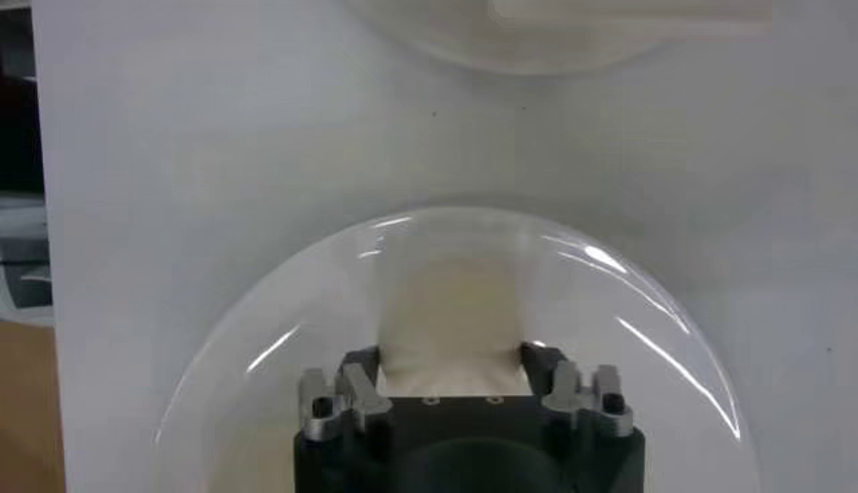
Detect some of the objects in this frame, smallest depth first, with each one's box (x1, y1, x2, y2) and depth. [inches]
- clear plate: [157, 208, 759, 493], 8.9 in
- clear plate: [347, 0, 669, 75], 9.6 in
- white plastic object: [0, 194, 54, 327], 28.0 in

